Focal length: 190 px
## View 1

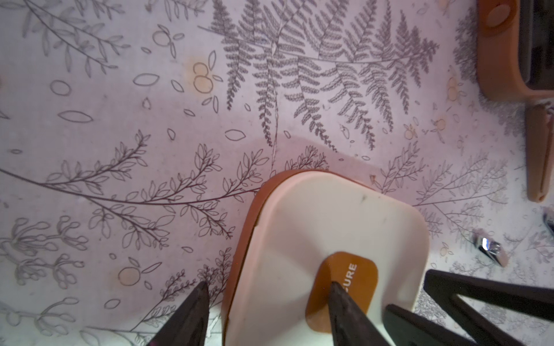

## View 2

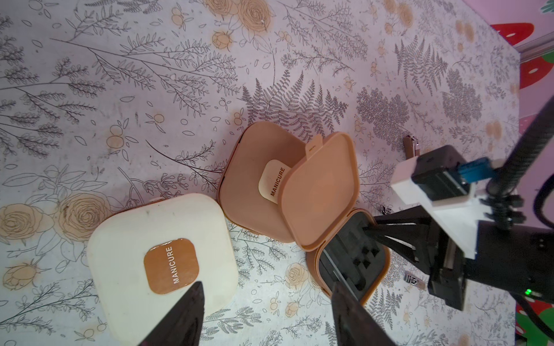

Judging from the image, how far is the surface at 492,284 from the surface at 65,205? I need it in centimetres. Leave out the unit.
36.2

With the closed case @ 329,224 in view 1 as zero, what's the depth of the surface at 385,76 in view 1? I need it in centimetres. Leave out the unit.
3.4

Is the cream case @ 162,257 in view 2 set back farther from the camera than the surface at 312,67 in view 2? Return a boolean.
false

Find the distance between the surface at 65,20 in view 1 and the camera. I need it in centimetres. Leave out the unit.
7.6

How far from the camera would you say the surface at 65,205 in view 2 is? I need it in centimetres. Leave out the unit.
15.7

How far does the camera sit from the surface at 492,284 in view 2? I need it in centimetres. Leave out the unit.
16.4

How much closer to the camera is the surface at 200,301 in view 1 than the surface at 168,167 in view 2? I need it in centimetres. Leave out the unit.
11.1

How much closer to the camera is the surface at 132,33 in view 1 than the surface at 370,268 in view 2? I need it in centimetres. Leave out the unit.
18.0

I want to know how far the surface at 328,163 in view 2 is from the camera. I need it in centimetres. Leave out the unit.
21.0

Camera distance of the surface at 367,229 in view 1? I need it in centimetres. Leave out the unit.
9.8

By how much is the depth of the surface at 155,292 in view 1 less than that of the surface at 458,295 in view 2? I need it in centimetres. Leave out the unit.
7.4

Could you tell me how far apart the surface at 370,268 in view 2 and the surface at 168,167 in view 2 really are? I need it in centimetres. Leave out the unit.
27.7

